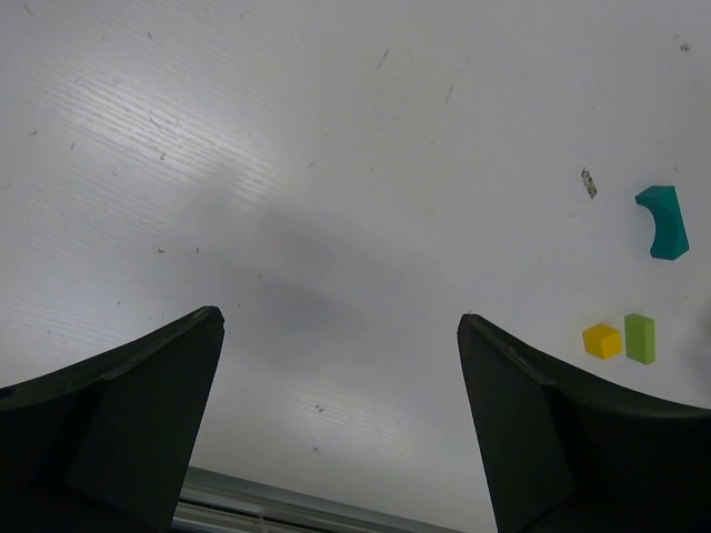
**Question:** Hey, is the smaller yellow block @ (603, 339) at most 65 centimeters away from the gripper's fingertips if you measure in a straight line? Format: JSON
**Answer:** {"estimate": true}

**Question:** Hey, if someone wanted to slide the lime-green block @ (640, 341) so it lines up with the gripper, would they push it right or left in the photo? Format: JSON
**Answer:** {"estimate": "left"}

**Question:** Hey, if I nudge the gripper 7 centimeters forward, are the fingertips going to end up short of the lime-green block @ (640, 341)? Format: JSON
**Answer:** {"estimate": true}

